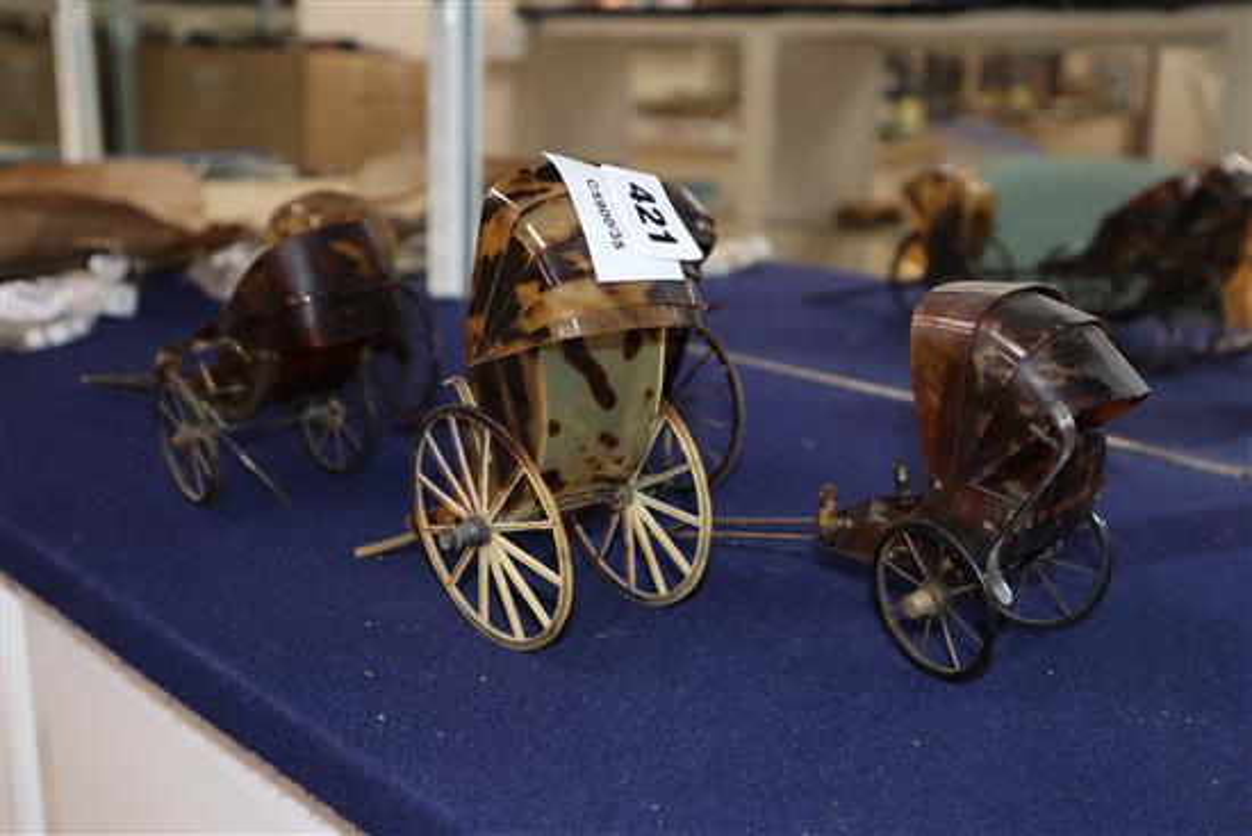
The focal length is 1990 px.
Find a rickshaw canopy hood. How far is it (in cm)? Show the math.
Position in the image: (561, 274)
Edges: (474, 269), (695, 281)
Size in the image = √((695 − 474)² + (281 − 269)²) = 221 px
True size ≈ 5.6 cm
Distance from the camera = focal length × true size ÷ size in the image = 1990 × 5.6 ÷ 221 = 50.4 cm
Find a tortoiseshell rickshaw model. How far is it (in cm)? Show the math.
Position in the image: (558, 429)
Edges: (545, 643), (554, 169)
Size in the image = √((554 − 545)² + (643 − 169)²) = 474 px
True size ≈ 12.6 cm
Distance from the camera = focal length × true size ÷ size in the image = 1990 × 12.6 ÷ 474 = 52.9 cm
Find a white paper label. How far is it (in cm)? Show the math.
Position in the image: (615, 226)
Edges: (549, 153), (659, 281)
Size in the image = √((659 − 549)² + (281 − 153)²) = 169 px
True size ≈ 4.3 cm
Distance from the camera = focal length × true size ÷ size in the image = 1990 × 4.3 ÷ 169 = 50.6 cm
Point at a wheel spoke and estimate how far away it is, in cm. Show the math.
Position in the image: (506, 595)
Edges: (490, 547), (520, 636)
Size in the image = √((520 − 490)² + (636 − 547)²) = 94 px
True size ≈ 2.5 cm
Distance from the camera = focal length × true size ÷ size in the image = 1990 × 2.5 ÷ 94 = 52.9 cm
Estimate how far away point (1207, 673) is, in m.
0.547
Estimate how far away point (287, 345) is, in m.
0.615
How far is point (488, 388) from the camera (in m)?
0.537
